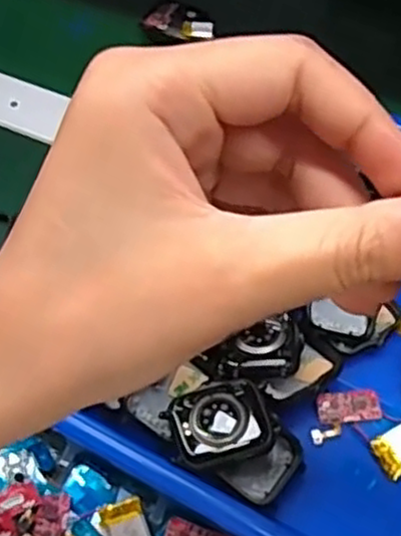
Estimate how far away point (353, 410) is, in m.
0.341
